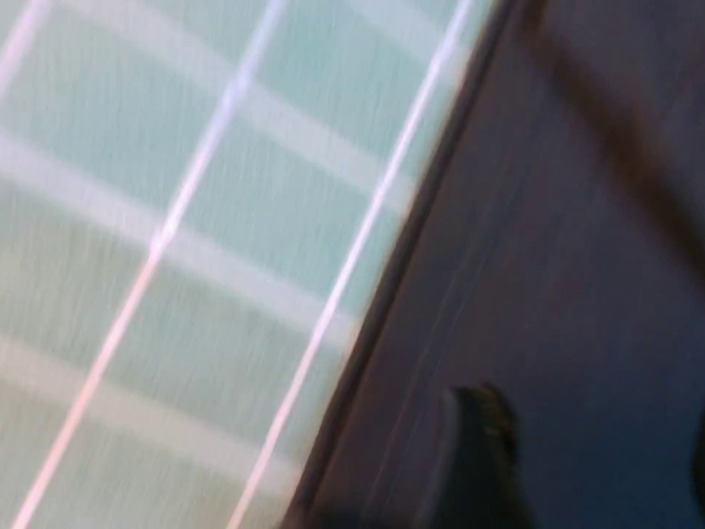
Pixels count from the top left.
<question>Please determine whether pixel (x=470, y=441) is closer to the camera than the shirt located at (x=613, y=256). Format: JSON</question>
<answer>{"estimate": true}</answer>
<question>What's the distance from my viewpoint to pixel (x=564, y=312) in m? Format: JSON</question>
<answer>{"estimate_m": 0.190}</answer>
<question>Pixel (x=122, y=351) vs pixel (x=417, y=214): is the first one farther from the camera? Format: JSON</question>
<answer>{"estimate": false}</answer>
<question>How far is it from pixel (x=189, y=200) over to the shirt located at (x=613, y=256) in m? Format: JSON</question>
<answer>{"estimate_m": 0.122}</answer>
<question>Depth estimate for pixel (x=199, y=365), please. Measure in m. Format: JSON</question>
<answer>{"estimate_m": 0.167}</answer>
